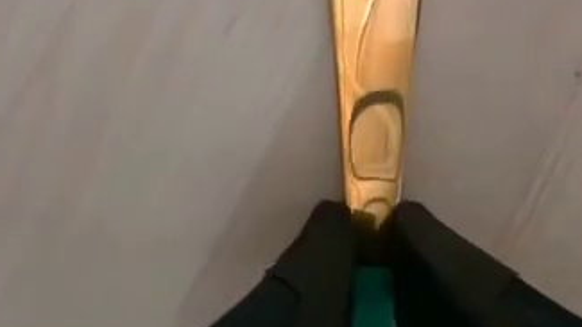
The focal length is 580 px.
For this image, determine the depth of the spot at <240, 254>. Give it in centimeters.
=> 9.3
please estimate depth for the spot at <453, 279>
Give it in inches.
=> 2.8
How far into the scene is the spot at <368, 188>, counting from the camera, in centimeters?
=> 9.0
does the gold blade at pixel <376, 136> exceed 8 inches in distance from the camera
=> no
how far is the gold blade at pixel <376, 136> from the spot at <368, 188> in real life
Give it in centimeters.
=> 0.8
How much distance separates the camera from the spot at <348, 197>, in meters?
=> 0.091
